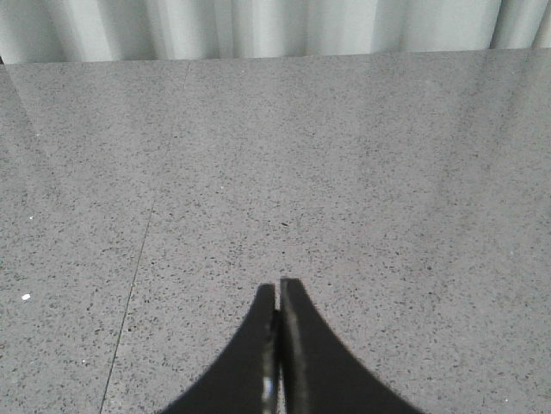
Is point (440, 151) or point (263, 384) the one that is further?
point (440, 151)

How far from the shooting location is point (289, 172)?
1.450ft

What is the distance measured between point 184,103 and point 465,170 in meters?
0.347

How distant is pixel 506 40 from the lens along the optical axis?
2.178 feet

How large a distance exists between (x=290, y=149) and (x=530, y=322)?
274 mm

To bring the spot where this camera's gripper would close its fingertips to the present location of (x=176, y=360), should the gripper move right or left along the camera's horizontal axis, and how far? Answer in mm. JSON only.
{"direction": "left", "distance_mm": 68}

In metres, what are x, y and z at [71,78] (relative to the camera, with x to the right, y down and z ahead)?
(-0.287, -0.170, 0.612)

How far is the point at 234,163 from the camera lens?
45.5 cm

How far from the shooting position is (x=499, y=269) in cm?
34.4

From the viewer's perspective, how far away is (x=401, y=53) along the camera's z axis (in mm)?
660

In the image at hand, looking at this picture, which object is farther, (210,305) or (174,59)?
(174,59)

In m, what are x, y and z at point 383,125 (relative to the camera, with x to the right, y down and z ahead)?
(0.132, -0.085, 0.507)

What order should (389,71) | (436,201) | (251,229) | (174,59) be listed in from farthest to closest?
(174,59) → (389,71) → (436,201) → (251,229)

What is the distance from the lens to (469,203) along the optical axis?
0.402 meters

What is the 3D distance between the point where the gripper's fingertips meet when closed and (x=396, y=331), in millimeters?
215

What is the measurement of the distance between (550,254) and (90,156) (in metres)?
0.453

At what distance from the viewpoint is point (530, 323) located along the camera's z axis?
307mm

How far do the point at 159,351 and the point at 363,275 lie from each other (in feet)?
0.537

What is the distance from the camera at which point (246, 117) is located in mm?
524

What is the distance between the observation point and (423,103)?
1.784 feet

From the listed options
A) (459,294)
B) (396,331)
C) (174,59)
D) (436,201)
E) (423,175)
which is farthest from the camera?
(174,59)

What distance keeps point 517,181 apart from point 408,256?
16.3 centimetres

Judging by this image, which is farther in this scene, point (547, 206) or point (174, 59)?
point (174, 59)

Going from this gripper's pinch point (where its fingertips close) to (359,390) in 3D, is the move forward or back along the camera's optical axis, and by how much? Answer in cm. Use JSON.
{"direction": "back", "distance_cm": 5.0}

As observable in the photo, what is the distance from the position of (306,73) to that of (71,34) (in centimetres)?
36.0

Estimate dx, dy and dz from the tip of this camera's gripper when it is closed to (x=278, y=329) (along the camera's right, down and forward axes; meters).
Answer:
(-0.002, -0.004, -0.027)

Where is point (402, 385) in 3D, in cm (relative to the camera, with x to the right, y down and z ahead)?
(8.3, 12.1, 27.5)
